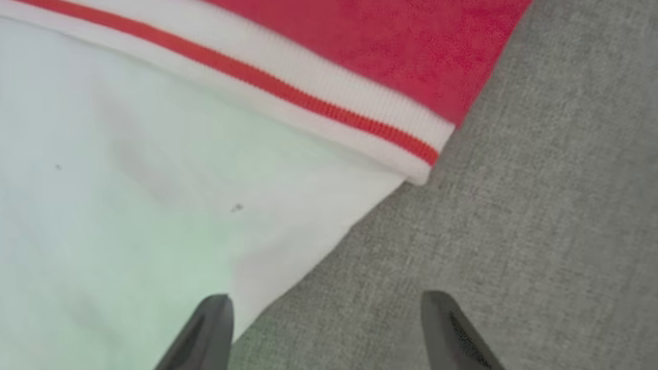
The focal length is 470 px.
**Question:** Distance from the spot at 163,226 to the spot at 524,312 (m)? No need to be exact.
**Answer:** About 0.09 meters

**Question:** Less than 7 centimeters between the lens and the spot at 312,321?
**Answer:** No

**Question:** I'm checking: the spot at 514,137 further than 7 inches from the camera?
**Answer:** No

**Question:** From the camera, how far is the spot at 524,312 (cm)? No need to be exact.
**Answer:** About 12 centimeters

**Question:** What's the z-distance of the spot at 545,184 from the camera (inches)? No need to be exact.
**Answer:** About 5 inches

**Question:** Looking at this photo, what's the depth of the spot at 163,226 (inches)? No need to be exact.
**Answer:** About 5 inches

